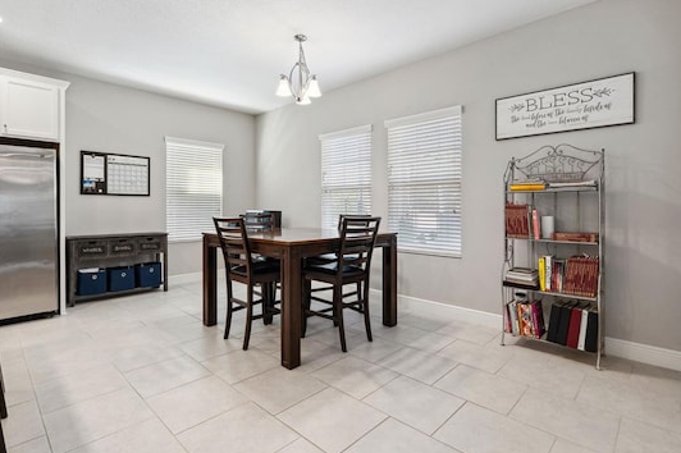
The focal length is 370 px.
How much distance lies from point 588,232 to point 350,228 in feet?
6.03

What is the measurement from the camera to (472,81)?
3.58m

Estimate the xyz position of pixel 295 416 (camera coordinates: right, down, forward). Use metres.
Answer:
(-0.25, 1.02, 2.03)

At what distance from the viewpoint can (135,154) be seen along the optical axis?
483cm

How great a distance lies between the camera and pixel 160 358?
2715 mm

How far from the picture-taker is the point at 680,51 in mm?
2618

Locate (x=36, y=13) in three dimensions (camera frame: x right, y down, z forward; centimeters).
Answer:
(-250, -175, 287)

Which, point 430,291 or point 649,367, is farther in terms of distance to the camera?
point 430,291

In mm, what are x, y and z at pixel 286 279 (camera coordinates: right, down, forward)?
(-387, 368, 2608)

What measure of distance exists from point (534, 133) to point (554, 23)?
0.90 m

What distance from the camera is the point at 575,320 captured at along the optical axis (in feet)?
9.18

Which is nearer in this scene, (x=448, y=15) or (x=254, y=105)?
(x=448, y=15)

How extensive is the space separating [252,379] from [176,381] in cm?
49

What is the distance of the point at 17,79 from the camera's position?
3.42 m

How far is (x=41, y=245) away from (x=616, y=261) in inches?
202

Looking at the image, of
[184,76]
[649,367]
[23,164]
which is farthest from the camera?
[184,76]

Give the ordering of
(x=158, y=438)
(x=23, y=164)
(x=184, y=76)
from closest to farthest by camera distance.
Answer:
1. (x=158, y=438)
2. (x=23, y=164)
3. (x=184, y=76)

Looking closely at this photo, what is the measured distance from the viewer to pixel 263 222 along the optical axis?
515 cm

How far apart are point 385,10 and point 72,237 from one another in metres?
4.01

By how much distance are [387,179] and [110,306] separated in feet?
11.4

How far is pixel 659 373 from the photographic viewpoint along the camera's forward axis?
2.65 metres

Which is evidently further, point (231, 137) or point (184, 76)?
point (231, 137)

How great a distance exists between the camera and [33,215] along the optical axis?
11.6 ft
